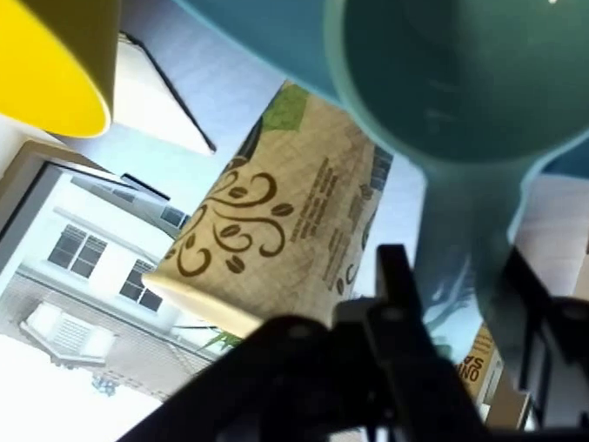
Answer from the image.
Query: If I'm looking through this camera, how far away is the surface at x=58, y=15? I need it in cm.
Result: 20.3 centimeters.
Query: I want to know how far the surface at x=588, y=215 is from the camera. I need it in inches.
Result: 12.3 inches.
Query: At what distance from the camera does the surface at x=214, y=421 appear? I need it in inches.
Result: 3.8 inches.
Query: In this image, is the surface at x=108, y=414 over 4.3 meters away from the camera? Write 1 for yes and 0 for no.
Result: 0
